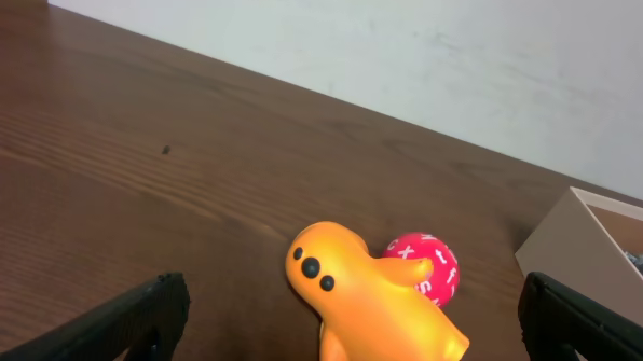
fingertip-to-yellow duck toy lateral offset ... 0.023m to the right.
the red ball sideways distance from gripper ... 0.054m to the right.
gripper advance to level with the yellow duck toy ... 0.081m.
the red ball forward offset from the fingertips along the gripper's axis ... 0.150m.
